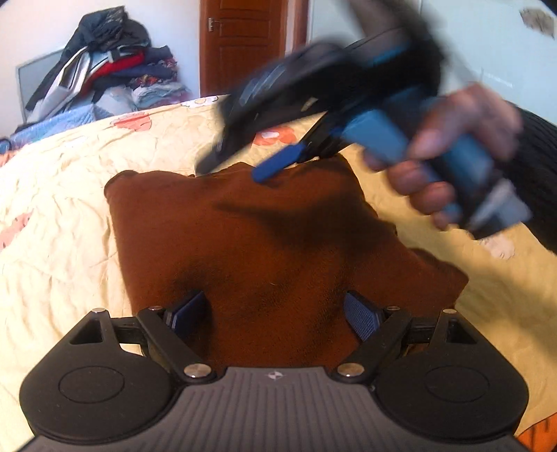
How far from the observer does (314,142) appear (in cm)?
20.9

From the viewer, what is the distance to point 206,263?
16.3 cm

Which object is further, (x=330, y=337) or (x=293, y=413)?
(x=330, y=337)

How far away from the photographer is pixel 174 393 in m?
0.051

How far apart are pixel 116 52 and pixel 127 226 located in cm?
185.0

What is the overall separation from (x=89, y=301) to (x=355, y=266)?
0.674ft

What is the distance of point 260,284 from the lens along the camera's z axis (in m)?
0.150

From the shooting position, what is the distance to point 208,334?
0.425 feet

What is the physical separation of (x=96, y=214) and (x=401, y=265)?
1.011ft

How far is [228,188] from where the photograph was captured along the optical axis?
0.229 meters

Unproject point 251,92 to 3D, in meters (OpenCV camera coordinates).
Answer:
(-0.011, -0.070, 0.118)

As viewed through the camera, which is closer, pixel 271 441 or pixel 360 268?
pixel 271 441

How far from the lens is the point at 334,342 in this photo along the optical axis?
130 millimetres

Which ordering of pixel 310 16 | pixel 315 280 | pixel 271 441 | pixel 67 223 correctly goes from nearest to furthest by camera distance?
pixel 271 441 < pixel 315 280 < pixel 67 223 < pixel 310 16

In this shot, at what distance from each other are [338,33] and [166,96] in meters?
1.347

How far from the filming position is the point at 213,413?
1.77 inches

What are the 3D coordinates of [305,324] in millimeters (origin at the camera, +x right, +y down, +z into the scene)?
(17, 50, 135)

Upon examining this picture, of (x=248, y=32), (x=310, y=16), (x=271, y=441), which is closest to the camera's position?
(x=271, y=441)

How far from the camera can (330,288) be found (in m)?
0.149

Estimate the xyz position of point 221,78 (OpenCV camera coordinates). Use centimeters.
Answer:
(-49.9, -146.4, 214.2)

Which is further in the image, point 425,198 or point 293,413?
point 425,198

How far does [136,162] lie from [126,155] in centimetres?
4.3

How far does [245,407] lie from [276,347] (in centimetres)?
8.2
